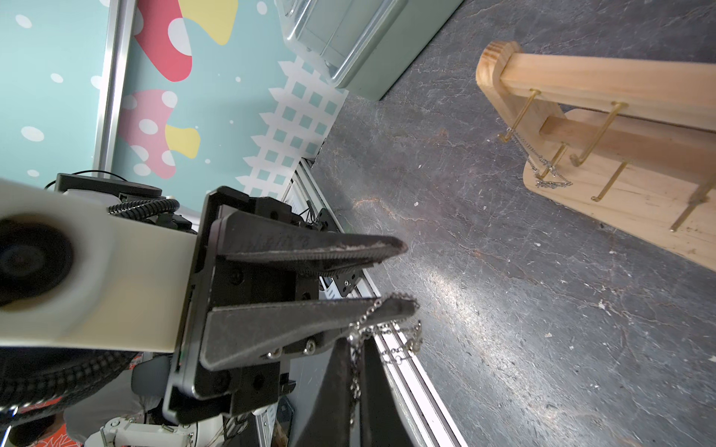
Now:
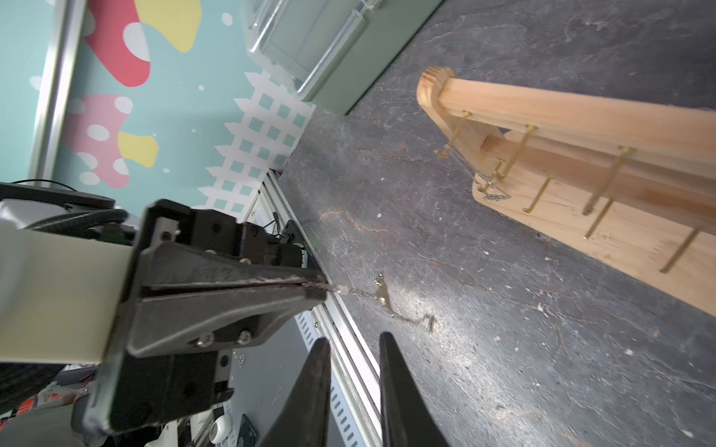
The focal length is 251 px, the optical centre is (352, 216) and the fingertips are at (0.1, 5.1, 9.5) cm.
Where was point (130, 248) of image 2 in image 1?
[195, 236]
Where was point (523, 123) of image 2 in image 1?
[608, 100]
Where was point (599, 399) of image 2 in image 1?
[672, 408]
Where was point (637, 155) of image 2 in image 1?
out of view
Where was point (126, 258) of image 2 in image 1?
[192, 247]
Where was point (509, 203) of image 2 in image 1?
[568, 191]
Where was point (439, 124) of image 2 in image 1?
[497, 106]
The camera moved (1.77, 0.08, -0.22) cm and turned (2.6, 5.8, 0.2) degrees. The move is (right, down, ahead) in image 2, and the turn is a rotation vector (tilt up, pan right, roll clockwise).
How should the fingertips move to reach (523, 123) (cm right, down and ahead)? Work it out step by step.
In image 1: (608, 100)
Lens distortion: small
Corrected for the turn = (608, 100) rotated by (-2.6, -5.8, -0.2) degrees = (557, 122)
Parallax in x = 557 − 523 = 34 px
Pixels from centre = 557 − 352 = 205 px
Depth = (focal length × move right − pixels from centre × move ahead) ÷ parallax = (251 × 1.77 − 205 × (-0.22)) ÷ 34 = (444.27 − (-45.1)) ÷ 34 = 489.37 ÷ 34 = 14.4 cm
Right of the camera ≈ 9.9 cm
Down from the camera ≈ -5.0 cm
From the fingertips = (right, down, depth) − fingertips = (9.9, -5.0, 14.4) − (0.1, 5.1, 9.5) = (9.8, -10.1, 4.9) cm
Is that point where the fingertips would close? no
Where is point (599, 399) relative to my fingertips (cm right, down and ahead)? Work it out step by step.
In image 1: (672, 408)
Lens distortion: small
Corrected for the turn = (672, 408) rotated by (-2.6, -5.8, -0.2) degrees = (622, 402)
Parallax in x = 622 − 599 = 23 px
Pixels from centre = 622 − 352 = 270 px
Depth = (focal length × move right − pixels from centre × move ahead) ÷ parallax = (251 × 1.77 − 270 × (-0.22)) ÷ 23 = (444.27 − (-59.4)) ÷ 23 = 503.67 ÷ 23 = 21.9 cm
Right of the camera ≈ 21.7 cm
Down from the camera ≈ 15.0 cm
From the fingertips = (right, down, depth) − fingertips = (21.7, 15.0, 21.9) − (0.1, 5.1, 9.5) = (21.6, 9.9, 12.4) cm
Is that point where the fingertips would close? no
